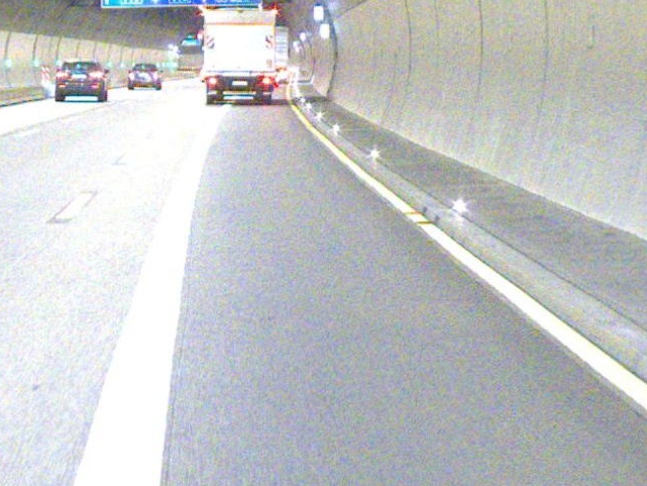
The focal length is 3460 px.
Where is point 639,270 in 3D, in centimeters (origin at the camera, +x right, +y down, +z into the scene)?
(219, 19, 2407)

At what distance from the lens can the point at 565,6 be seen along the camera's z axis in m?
40.2

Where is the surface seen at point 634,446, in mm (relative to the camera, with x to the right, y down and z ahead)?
(1242, 806, 13918)

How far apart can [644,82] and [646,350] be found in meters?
13.9

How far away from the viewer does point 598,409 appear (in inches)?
606

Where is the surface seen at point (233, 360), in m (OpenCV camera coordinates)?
(-0.46, 0.59, 17.63)

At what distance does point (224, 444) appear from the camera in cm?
1378

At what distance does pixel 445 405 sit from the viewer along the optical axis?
15298mm

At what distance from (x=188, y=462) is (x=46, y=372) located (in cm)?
371

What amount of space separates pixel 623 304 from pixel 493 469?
25.8 ft

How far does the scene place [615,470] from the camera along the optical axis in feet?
43.0

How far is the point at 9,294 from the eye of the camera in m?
22.0

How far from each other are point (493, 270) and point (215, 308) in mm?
4736

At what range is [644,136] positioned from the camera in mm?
31096

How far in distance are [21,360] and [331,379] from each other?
1.70 meters

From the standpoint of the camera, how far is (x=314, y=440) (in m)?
14.2

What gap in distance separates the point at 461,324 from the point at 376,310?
1242mm

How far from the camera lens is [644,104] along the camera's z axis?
104 ft
